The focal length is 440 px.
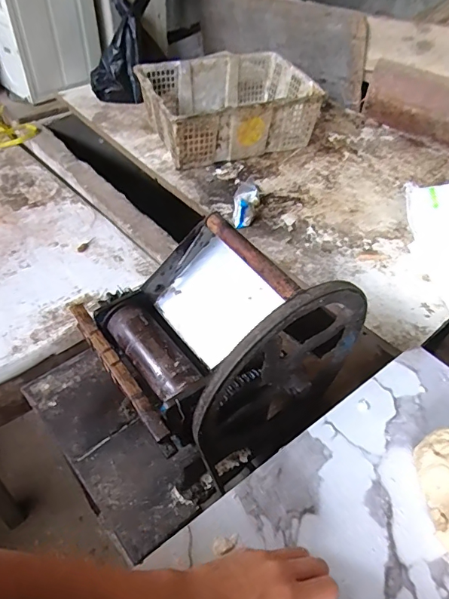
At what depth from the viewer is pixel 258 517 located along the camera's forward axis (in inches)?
16.37

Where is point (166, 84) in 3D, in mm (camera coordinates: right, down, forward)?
(-181, -664, 1359)

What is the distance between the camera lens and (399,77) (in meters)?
1.389

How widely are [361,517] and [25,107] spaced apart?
1573 millimetres

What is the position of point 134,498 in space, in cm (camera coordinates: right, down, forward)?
(-13.2, 29.0, 64.2)

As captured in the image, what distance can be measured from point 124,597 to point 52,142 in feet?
4.409

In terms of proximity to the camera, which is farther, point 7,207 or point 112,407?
point 7,207

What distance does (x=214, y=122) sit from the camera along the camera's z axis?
3.811 feet

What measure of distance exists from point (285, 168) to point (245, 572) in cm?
111.3

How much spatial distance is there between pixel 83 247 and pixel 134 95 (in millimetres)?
688

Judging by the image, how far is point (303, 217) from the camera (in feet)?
3.633

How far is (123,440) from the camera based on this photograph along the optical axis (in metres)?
0.704

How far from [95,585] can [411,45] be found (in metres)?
1.544

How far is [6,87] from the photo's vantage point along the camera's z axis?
152.1 centimetres

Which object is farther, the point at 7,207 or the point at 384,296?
the point at 7,207

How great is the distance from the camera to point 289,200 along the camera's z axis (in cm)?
116.2

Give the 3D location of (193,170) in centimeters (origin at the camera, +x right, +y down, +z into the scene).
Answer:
(-8.6, -36.3, 123.4)

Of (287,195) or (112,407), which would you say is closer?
(112,407)

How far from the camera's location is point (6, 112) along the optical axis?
4.800 ft

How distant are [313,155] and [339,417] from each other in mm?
1012

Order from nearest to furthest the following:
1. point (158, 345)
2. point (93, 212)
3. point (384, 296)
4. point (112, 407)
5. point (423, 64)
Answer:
point (158, 345), point (112, 407), point (384, 296), point (93, 212), point (423, 64)

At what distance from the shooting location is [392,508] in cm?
42.2

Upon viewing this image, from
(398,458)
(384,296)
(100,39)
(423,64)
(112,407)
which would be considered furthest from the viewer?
(100,39)
